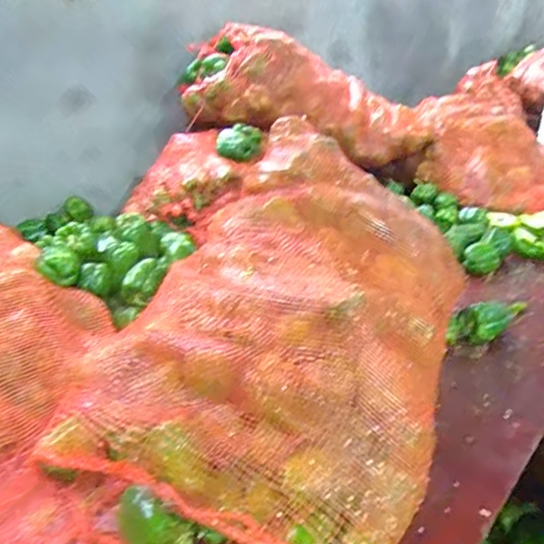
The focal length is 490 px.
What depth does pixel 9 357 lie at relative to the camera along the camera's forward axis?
77.9 centimetres

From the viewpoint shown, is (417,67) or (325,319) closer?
(325,319)

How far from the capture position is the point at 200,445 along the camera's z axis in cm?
60.1

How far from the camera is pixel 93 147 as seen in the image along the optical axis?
1.353m

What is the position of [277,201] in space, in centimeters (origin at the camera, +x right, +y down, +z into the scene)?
(0.9, -11.8, 82.2)

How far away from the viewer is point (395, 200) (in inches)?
34.72

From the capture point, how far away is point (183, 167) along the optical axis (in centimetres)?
111.5

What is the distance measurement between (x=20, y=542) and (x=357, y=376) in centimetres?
46.5

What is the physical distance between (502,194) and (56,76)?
120.4 cm

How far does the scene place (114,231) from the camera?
1.072m

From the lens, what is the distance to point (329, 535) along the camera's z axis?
55.7 centimetres

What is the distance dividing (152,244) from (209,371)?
0.504 metres

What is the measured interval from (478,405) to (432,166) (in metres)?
0.857

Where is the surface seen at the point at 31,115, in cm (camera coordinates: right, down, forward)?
(-57.8, -37.6, 118.6)

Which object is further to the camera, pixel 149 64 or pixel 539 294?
pixel 149 64

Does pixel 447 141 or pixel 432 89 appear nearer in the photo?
pixel 447 141

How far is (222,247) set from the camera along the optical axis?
30.83 inches

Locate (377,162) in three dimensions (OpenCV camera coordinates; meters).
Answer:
(0.317, -0.328, 1.483)

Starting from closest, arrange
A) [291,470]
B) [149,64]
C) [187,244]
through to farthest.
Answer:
[291,470] → [187,244] → [149,64]

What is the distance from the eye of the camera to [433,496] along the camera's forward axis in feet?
2.224

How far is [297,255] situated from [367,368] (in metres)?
0.206

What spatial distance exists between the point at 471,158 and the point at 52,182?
3.913 ft

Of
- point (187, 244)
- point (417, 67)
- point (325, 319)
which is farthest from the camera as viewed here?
point (417, 67)
